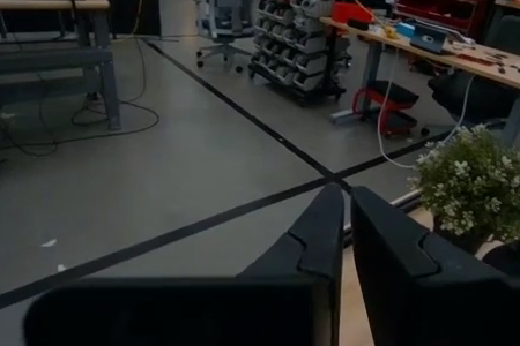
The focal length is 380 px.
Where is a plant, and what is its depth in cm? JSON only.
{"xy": [481, 183], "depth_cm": 49.1}
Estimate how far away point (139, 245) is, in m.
1.81
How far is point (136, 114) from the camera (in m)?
3.02
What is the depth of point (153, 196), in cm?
213.9
